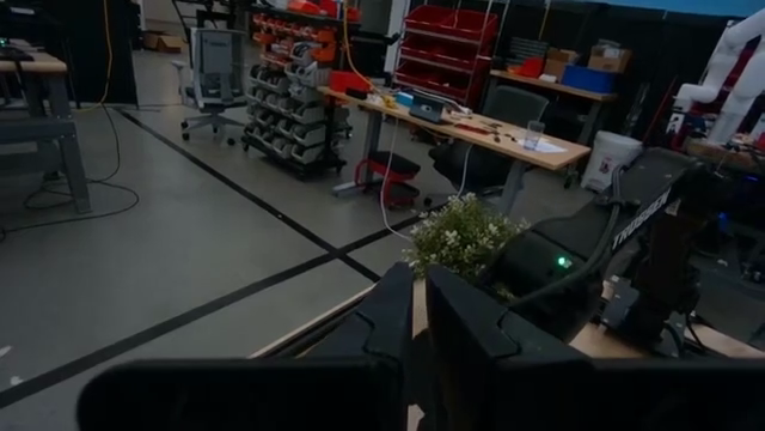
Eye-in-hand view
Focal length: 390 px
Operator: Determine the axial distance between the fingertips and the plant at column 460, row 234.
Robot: Only counting the approach direction, the plant at column 460, row 234 is forward of the fingertip plane by 399 millimeters.
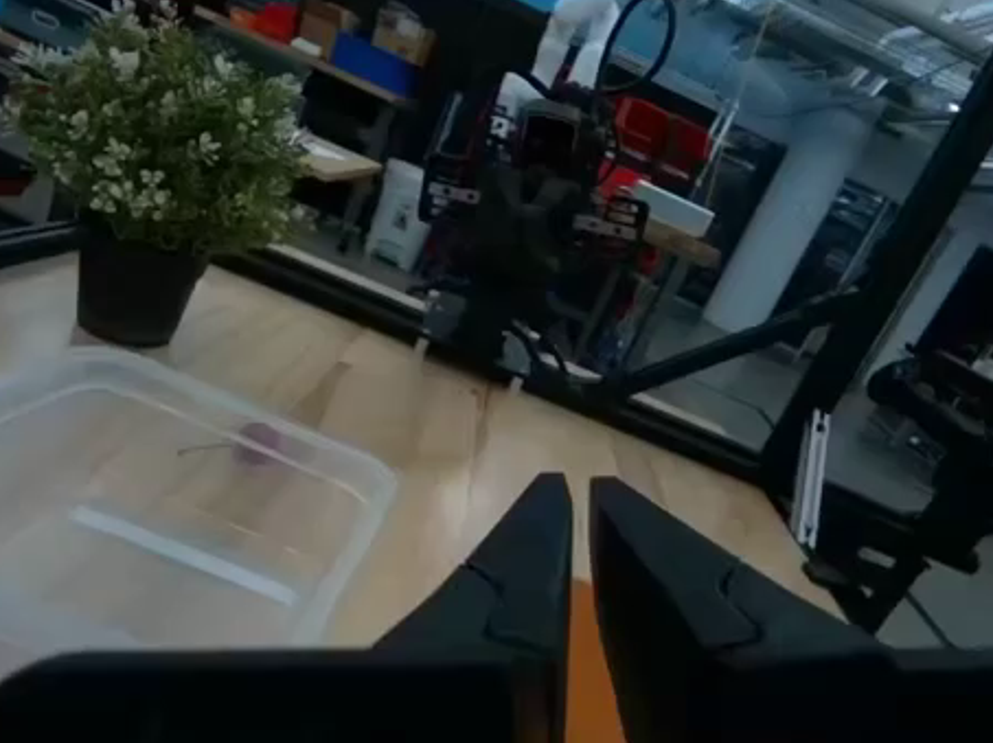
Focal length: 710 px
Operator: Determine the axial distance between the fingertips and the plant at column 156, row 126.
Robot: Only counting the approach direction, the plant at column 156, row 126 is forward of the fingertip plane by 362 millimeters.
